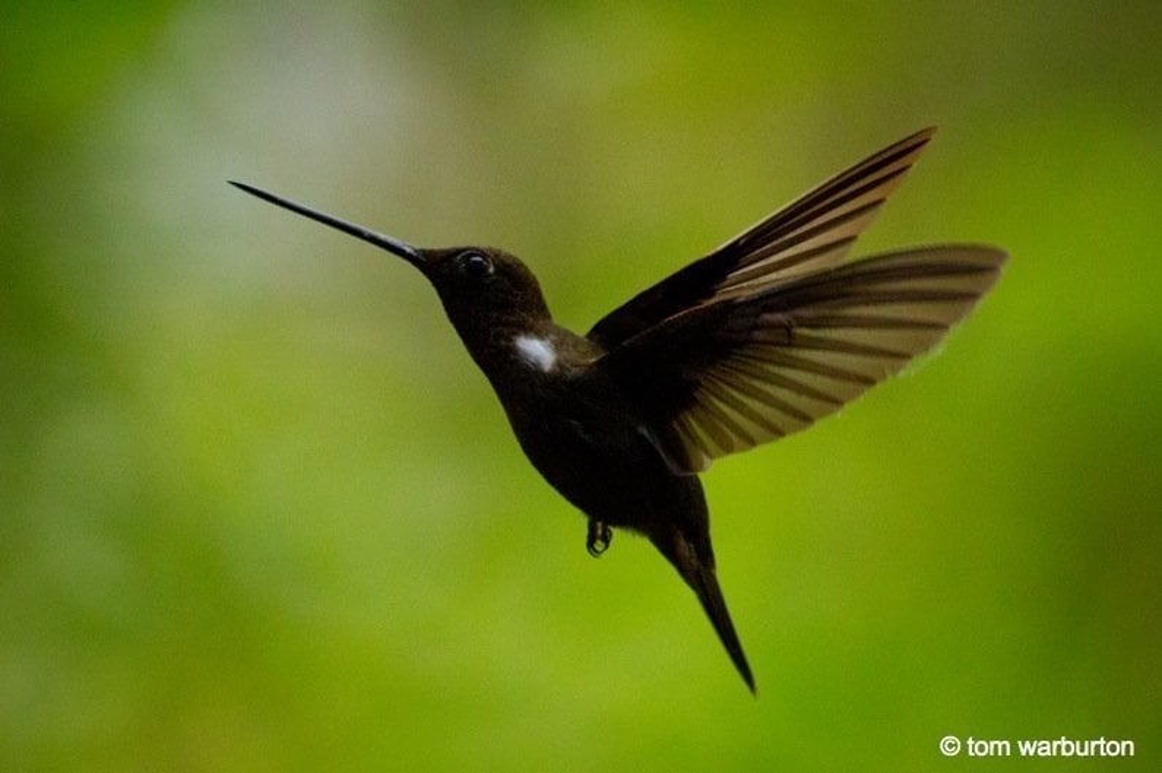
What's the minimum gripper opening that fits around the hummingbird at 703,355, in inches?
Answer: Somewhere near 3.0 inches.
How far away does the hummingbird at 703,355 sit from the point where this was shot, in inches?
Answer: 10.8 inches, roughly.
